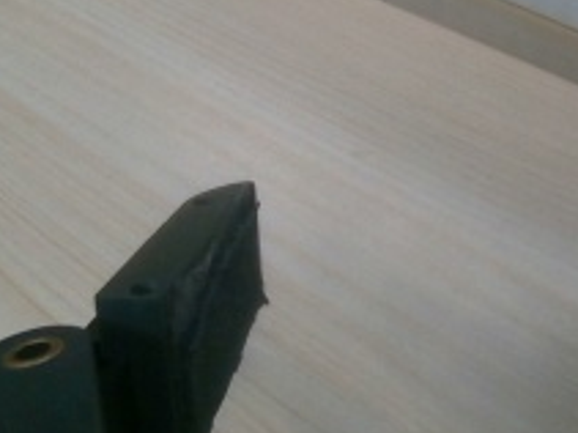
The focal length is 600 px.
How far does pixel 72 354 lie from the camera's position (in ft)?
0.221

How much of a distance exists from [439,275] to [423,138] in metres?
0.037

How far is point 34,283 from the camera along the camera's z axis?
0.514 ft

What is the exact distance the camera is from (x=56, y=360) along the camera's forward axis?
0.067 m

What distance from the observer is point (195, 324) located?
7.2 centimetres

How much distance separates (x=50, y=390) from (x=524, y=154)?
0.118m

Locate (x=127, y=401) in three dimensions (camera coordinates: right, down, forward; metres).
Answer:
(-0.017, 0.020, 0.071)

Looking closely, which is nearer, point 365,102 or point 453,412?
point 453,412

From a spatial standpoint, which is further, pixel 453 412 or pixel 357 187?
pixel 357 187

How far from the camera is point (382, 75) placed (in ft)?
0.528

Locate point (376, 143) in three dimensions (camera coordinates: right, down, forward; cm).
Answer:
(2.3, -1.9, 15.2)

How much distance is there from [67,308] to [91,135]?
4.8 centimetres

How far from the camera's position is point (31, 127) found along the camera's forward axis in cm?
17.8

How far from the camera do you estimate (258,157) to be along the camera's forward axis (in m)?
0.158

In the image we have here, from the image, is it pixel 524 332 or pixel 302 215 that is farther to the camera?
pixel 302 215

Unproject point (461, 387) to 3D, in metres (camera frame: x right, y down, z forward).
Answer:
(0.037, 0.036, 0.124)

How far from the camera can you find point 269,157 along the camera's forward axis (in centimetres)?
15.7

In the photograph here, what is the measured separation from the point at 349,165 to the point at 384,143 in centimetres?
1.1

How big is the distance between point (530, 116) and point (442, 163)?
27mm

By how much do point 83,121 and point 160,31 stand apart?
0.035 metres

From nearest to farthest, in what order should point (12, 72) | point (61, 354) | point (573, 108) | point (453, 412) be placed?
point (61, 354)
point (453, 412)
point (573, 108)
point (12, 72)

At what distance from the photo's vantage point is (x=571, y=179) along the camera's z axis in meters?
0.137

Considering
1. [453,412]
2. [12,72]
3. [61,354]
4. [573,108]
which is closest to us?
[61,354]
